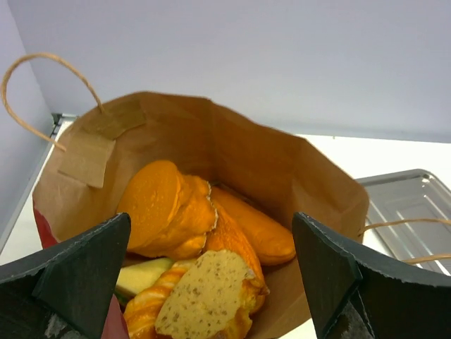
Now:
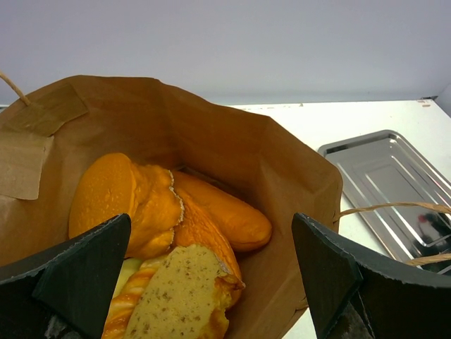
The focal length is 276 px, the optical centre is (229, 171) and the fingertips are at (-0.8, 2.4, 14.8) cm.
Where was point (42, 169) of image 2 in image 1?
[106, 165]
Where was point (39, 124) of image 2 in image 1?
[107, 129]
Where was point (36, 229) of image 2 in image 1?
[93, 216]
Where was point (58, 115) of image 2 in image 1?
[122, 123]
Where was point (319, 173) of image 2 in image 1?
[347, 193]
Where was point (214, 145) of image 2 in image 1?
[251, 162]
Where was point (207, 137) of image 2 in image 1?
[245, 154]
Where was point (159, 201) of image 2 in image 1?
[197, 207]
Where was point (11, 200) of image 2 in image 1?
[83, 185]
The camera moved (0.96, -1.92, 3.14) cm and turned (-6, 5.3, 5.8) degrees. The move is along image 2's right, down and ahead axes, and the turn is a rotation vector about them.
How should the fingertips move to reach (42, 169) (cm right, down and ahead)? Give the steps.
In image 1: (106, 165)
Lens distortion: small
Without the rotation = (106, 165) rotated by (6, -5.3, -5.8) degrees = (72, 149)
Disparity in x = 72 - 42 = 30 px
Pixels from centre = 72 - 229 = -157 px
Depth = (focal length * move right - pixels from centre * move ahead) / disparity = (276 * 0.96 - (-157) * 3.14) / 30 = (264.96 - (-492.98)) / 30 = 757.94 / 30 = 25.3 cm
Right of the camera ~ -17.4 cm
Down from the camera ~ -0.2 cm
From the fingertips = (right, down, depth) - fingertips = (-17.4, -0.2, 25.3) - (-0.8, 2.4, 14.8) = (-16.6, -2.6, 10.5) cm
If I closed now, would that point be between the fingertips? no
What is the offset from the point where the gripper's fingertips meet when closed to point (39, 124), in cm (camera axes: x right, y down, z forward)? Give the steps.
In image 1: (107, 129)
Lens distortion: small
Without the rotation = (107, 129) rotated by (6, -5.3, -5.8) degrees = (67, 111)
Disparity in x = 67 - 39 = 28 px
Pixels from centre = 67 - 229 = -162 px
Depth = (focal length * move right - pixels from centre * move ahead) / disparity = (276 * 0.96 - (-162) * 3.14) / 28 = (264.96 - (-508.68)) / 28 = 773.64 / 28 = 27.6 cm
Right of the camera ~ -19.4 cm
Down from the camera ~ -4.8 cm
From the fingertips = (right, down, depth) - fingertips = (-19.4, -4.8, 27.6) - (-0.8, 2.4, 14.8) = (-18.6, -7.2, 12.8) cm
If I closed now, would that point be between the fingertips? no
